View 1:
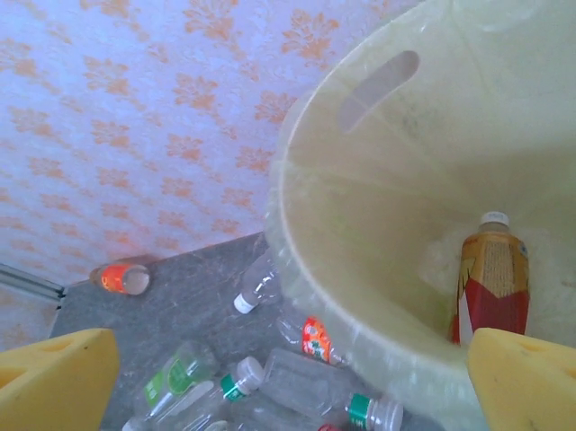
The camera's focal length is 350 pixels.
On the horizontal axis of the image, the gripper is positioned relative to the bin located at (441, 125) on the left.
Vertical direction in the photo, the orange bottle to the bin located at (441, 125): up.
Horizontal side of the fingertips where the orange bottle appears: right
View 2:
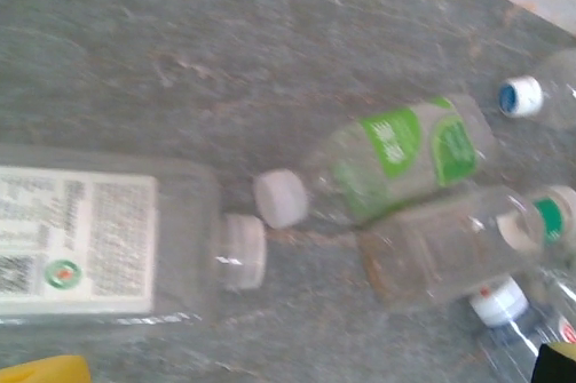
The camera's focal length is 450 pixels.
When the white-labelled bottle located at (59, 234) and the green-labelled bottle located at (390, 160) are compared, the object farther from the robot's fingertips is the green-labelled bottle.
